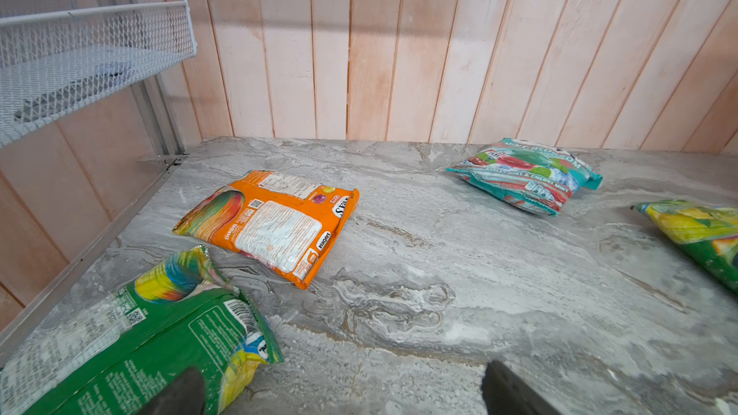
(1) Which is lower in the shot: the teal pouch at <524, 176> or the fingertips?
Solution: the fingertips
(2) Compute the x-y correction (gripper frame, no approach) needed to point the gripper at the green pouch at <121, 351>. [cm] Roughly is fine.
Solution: left by 13 cm, down by 6 cm
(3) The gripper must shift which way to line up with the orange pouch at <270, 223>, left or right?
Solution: left
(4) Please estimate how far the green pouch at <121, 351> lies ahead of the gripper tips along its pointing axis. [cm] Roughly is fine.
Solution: approximately 6 cm
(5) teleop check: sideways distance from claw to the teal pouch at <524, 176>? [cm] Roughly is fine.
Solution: right by 22 cm
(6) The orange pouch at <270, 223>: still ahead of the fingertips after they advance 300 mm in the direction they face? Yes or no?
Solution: no
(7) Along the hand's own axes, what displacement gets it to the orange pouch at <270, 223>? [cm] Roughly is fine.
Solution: left by 7 cm, down by 4 cm, forward by 18 cm
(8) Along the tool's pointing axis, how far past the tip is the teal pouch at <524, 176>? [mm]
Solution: approximately 258 mm
